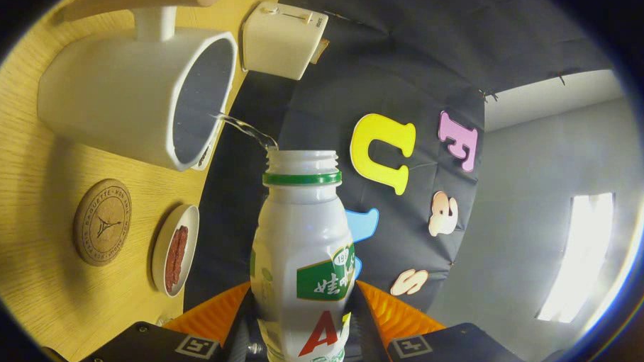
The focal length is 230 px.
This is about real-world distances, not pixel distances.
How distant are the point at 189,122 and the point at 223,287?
0.880 m

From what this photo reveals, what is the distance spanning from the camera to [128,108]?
7.0cm

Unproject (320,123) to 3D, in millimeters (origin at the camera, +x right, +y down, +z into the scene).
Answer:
(-5, -268, 919)

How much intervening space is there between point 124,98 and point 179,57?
1.29 inches

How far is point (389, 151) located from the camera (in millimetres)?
1033

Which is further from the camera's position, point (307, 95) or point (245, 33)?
point (307, 95)

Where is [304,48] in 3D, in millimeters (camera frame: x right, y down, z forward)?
(-38, -391, 504)

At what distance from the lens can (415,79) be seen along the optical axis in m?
1.140

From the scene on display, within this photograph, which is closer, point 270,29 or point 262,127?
point 270,29

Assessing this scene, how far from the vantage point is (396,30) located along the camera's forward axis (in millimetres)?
1025

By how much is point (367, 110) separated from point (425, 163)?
0.434 meters

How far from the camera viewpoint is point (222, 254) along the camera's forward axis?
2.519 ft

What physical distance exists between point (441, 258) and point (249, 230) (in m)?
1.052

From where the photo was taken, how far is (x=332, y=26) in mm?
963

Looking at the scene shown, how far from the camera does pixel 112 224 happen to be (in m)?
0.160

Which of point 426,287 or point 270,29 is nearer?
point 270,29

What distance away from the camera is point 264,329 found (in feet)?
0.355

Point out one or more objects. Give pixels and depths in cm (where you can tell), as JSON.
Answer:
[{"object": "thin clear stream", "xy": [245, 129]}, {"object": "round cork coaster", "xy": [103, 222]}, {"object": "white cup", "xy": [132, 98], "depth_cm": 6.8}, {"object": "white plastic bottle", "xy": [303, 263], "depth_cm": 9.5}, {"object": "small white dish", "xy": [174, 249]}, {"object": "white toaster-like box", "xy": [283, 40], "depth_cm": 47.3}]
